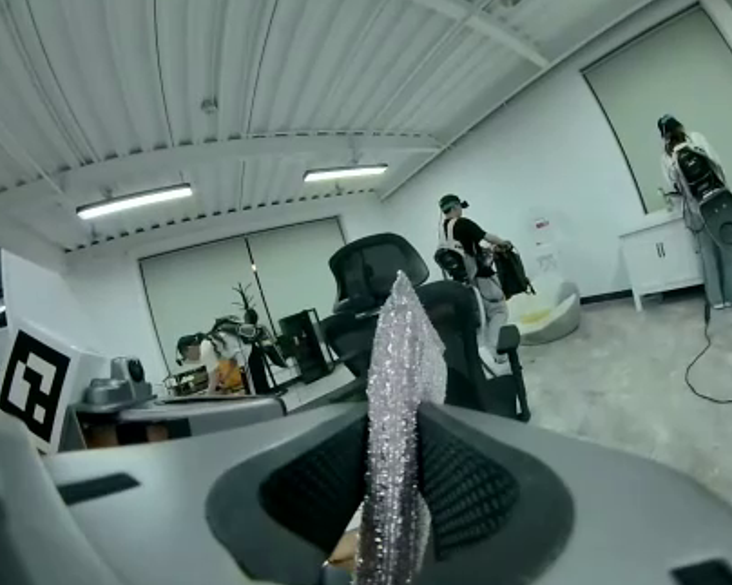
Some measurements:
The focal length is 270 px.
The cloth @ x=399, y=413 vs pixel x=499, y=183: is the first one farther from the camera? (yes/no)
no
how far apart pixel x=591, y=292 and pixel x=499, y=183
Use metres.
roughly 1.82m
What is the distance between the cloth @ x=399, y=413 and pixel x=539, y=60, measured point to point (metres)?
roughly 3.56m
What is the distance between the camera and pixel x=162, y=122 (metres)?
roughly 1.85m
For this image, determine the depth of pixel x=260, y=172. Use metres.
roughly 3.32m
